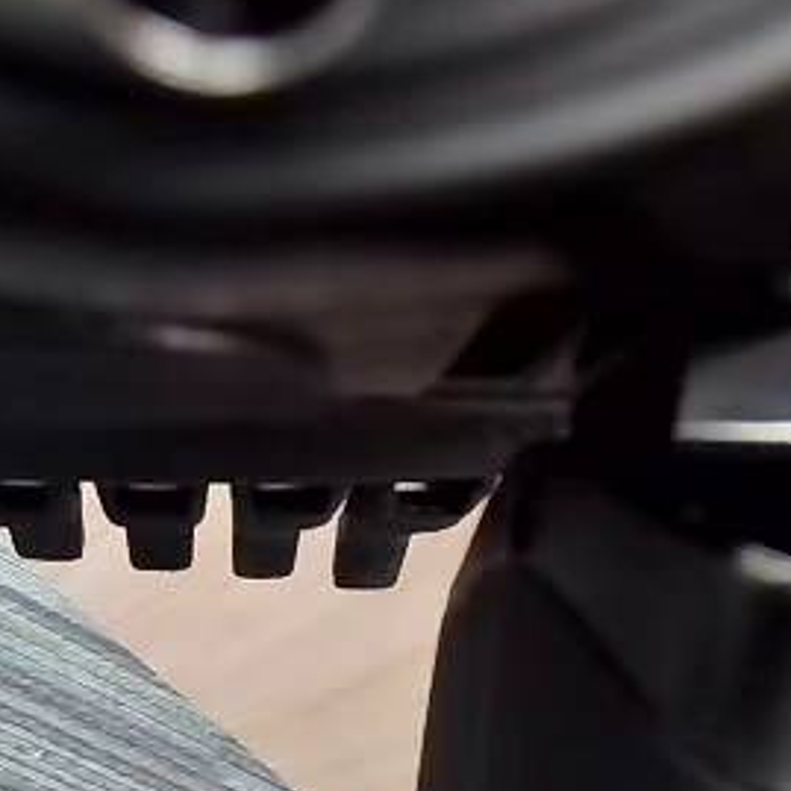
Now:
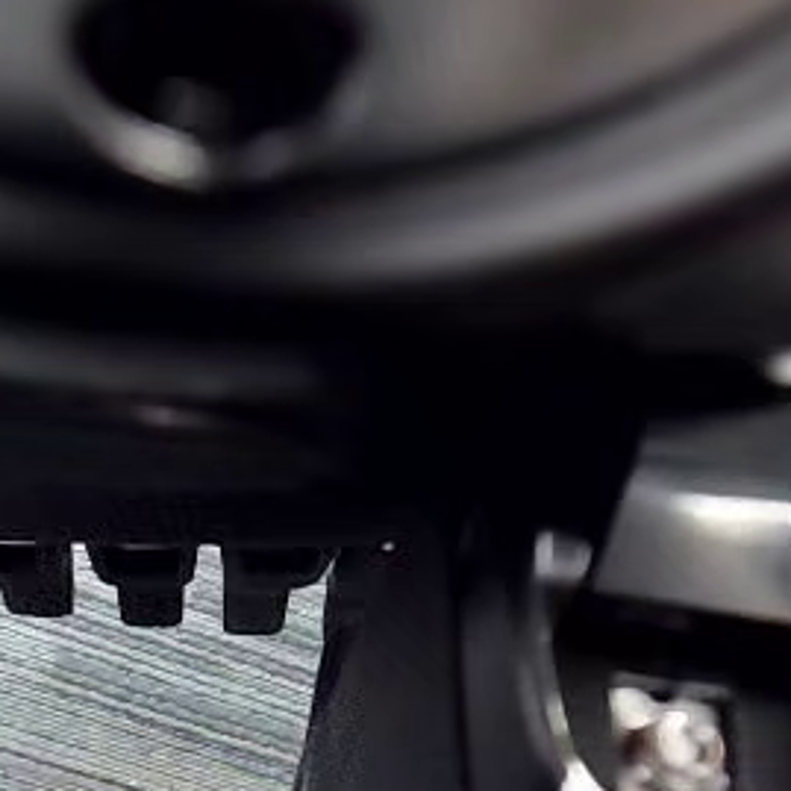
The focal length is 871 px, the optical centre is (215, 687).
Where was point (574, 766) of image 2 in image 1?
moved
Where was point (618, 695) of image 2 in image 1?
moved
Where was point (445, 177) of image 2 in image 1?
on the gripper
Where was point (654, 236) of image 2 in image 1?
on the gripper
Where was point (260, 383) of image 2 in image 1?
on the gripper
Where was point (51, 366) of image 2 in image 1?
on the gripper
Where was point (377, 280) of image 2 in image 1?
on the gripper
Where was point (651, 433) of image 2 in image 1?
on the gripper
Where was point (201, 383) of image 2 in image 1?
on the gripper
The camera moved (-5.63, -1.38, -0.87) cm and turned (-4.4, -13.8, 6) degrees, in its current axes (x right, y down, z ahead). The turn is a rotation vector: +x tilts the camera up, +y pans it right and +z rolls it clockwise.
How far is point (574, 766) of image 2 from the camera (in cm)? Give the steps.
Same point in image 1: it moved, so can't triangulate
Estimated depth ≈ 4.8 cm
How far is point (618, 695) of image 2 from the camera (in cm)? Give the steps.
Same point in image 1: it moved, so can't triangulate
Estimated depth ≈ 4.9 cm
